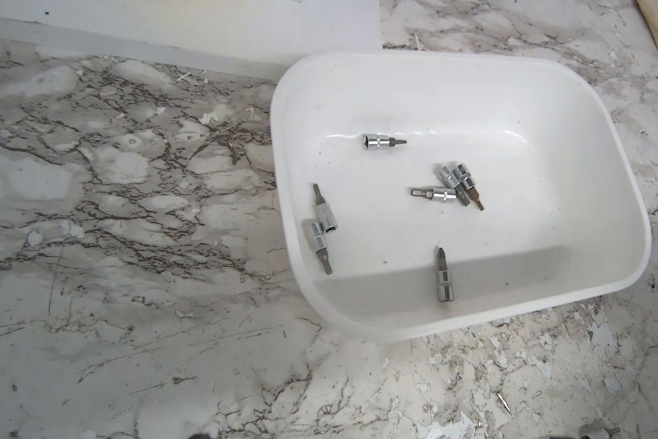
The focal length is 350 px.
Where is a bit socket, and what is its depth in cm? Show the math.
Pixel: (435, 194)
Endpoints: (412, 195), (456, 195)
Apparent span = 456 − 412 = 44 px
True span ≈ 3.4 cm
Distance from the camera = focal length × true span ÷ apparent span = 350 × 3.4 ÷ 44 = 27.0 cm
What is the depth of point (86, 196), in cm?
20.7
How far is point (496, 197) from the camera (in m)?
0.287
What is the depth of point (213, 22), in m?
0.244
